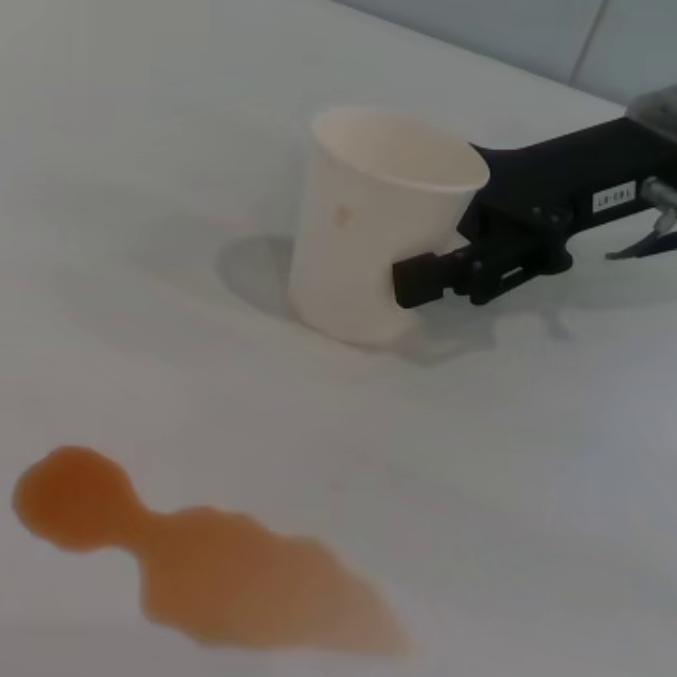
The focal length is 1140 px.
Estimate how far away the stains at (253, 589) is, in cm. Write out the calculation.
Physical span ≈ 12.9 cm
Edges: (13, 492), (403, 650)
Span in pixels = √((403 − 13)² + (650 − 492)²) = 421 px
Depth = focal length × physical span / span in pixels = 1140 × 12.9 / 421 = 34.9 cm
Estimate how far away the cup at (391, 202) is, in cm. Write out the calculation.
Physical span ≈ 9.8 cm
Edges: (371, 345), (404, 113)
Span in pixels = √((404 − 371)² + (345 − 113)²) = 234 px
Depth = focal length × physical span / span in pixels = 1140 × 9.8 / 234 = 47.7 cm
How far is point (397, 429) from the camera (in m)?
0.436
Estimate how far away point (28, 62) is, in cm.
63.1
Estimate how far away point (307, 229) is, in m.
0.462
